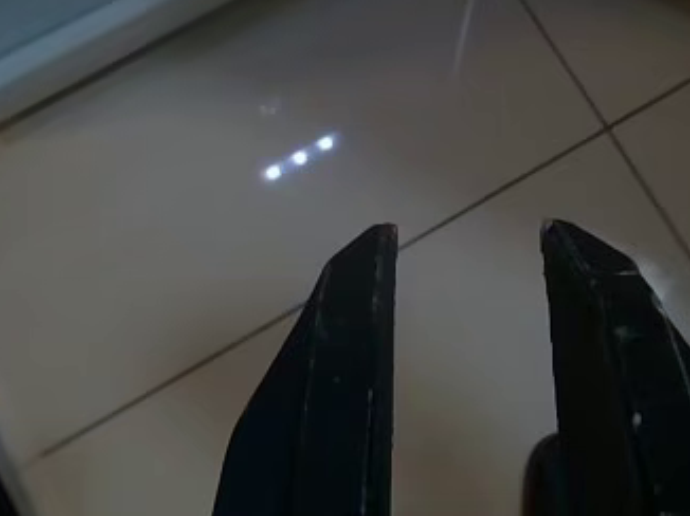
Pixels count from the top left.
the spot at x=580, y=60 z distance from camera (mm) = 739
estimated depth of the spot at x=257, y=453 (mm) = 77
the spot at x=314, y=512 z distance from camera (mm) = 70
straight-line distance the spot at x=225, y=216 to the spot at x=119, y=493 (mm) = 230
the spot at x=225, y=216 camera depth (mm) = 737
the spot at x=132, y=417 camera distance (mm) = 708
